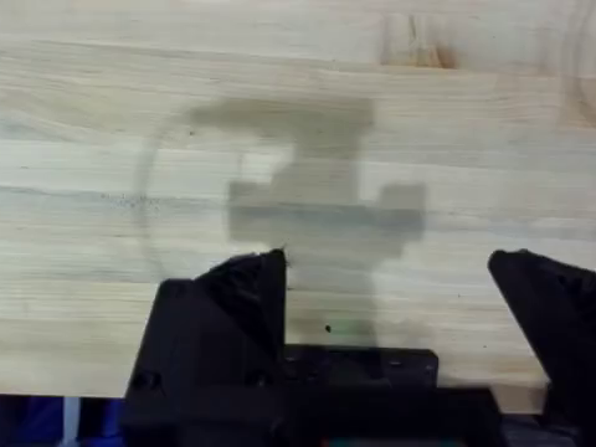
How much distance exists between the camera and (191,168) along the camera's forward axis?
444mm

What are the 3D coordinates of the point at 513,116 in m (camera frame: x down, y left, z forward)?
(-0.105, -0.210, 0.449)

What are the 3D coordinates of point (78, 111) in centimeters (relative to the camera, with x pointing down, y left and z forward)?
(-10.8, 21.0, 42.9)

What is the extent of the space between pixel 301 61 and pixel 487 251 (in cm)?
26.8

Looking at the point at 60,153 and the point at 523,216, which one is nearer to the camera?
the point at 60,153

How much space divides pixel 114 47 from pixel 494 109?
14.49 inches

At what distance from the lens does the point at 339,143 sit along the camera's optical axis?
0.446 meters

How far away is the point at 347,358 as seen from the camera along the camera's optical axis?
47.6cm

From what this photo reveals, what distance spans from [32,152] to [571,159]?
0.532m

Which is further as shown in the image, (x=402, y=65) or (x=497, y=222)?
(x=497, y=222)

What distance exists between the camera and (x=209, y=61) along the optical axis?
1.400 ft

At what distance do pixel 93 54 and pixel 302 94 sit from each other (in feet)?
0.655

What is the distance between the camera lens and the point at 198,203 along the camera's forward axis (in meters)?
0.450

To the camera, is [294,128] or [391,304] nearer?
[294,128]

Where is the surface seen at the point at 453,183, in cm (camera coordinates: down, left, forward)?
(-4.0, -15.6, 45.8)

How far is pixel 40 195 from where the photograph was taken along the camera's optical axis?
0.442 m

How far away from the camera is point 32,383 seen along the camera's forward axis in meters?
0.476

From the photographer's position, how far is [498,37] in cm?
43.5

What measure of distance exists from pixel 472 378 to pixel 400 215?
200mm

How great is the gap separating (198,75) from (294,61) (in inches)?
3.66

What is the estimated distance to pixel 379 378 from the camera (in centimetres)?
46.6
